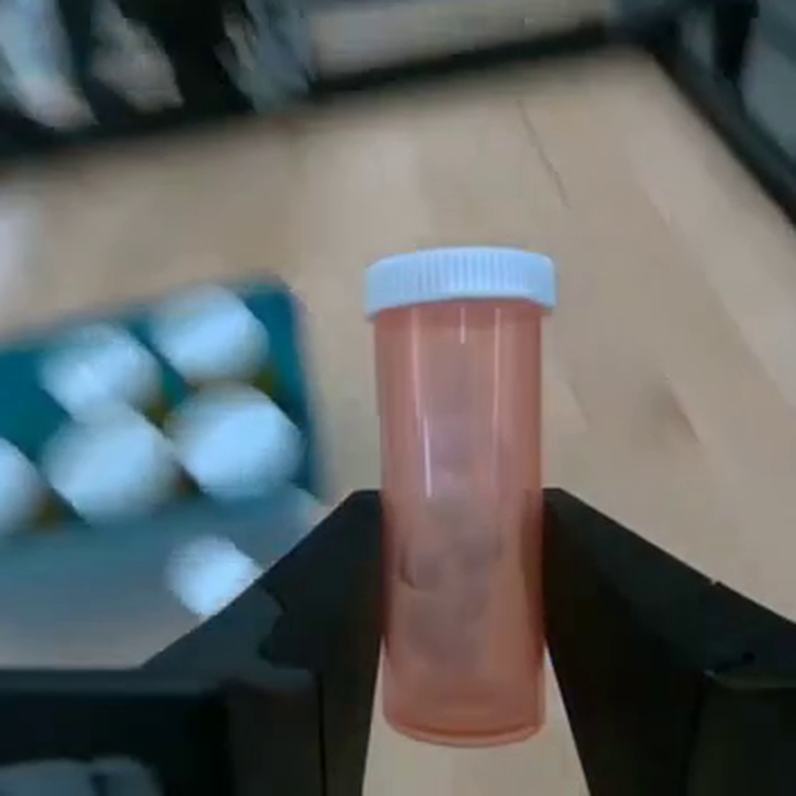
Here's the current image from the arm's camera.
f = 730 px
the pink-orange medicine bottle distance to camera = 4 inches.
the white cap camera distance = 4 inches.
